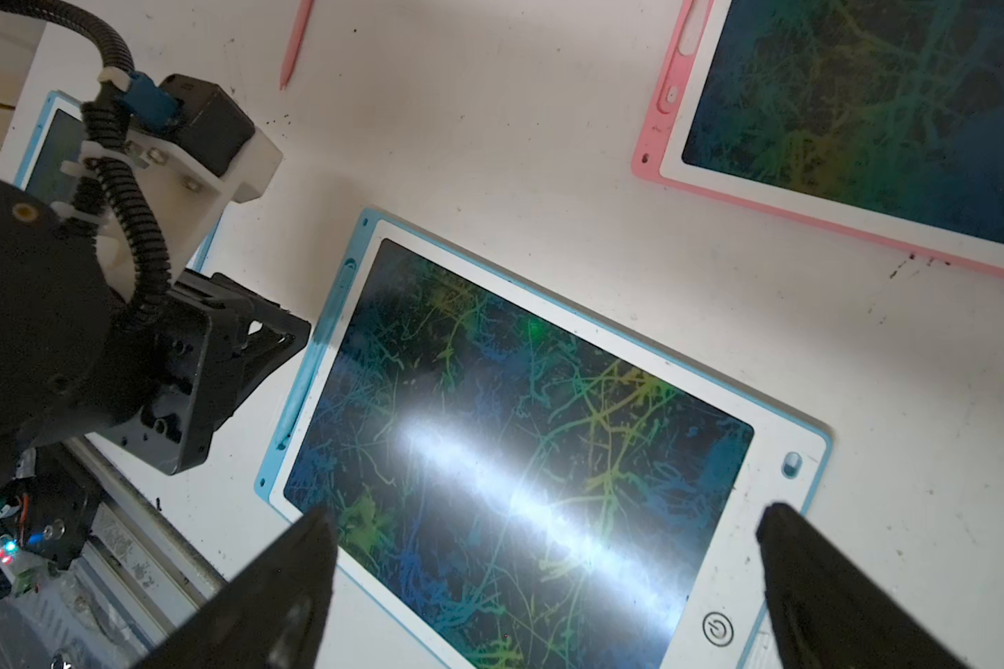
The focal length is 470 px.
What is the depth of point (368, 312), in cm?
29.0
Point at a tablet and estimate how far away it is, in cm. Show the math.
Pixel: (547, 478)
Edges: (293, 390), (758, 621)
Size in pixels = sqrt((758 - 293)^2 + (621 - 390)^2) = 519 px
Real size ≈ 28.0 cm
Depth = focal length * real size / size in pixels = 470 * 28.0 / 519 = 25.4 cm
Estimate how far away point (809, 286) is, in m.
0.21
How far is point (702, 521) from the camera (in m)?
0.21
